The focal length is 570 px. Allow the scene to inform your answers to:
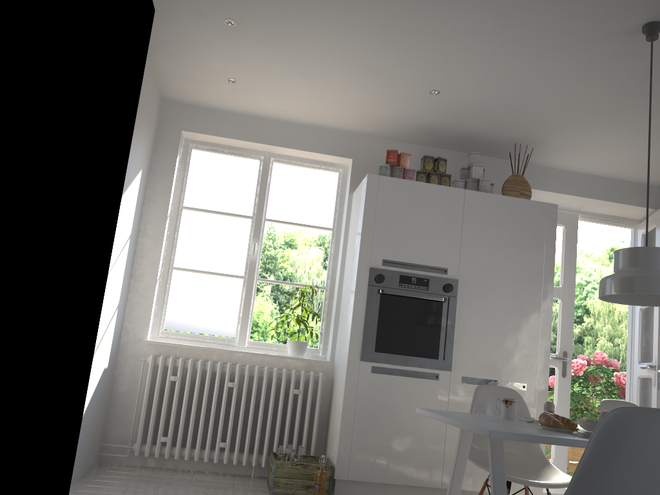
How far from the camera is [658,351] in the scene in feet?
14.1

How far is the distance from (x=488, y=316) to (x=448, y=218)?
71cm

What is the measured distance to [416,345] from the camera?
371 cm

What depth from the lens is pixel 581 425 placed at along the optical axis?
2.40 metres

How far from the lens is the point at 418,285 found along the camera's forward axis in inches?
148

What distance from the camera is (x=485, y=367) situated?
3.77 m

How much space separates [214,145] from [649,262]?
122 inches

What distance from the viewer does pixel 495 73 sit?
3.31 m

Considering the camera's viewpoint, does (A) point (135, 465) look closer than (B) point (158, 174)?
Yes

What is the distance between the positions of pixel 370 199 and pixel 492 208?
0.86 metres

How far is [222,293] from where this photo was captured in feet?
14.0

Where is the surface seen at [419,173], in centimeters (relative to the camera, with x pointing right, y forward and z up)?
(63, 397, 67)

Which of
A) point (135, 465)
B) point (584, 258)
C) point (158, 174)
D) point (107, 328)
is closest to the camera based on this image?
point (107, 328)

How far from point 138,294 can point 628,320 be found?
407 cm

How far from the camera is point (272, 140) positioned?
4.29 metres

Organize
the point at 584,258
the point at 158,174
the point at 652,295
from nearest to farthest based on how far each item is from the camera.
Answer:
the point at 652,295 < the point at 158,174 < the point at 584,258

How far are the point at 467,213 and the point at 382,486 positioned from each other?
6.15 feet

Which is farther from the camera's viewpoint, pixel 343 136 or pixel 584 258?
pixel 584 258

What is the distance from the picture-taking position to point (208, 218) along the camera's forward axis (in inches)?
170

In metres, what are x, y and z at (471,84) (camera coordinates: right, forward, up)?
(0.86, 3.45, 1.12)

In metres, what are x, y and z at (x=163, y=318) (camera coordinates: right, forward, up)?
(-1.21, 4.15, -0.36)

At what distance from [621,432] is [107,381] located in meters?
3.04

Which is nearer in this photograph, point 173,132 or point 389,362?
point 389,362
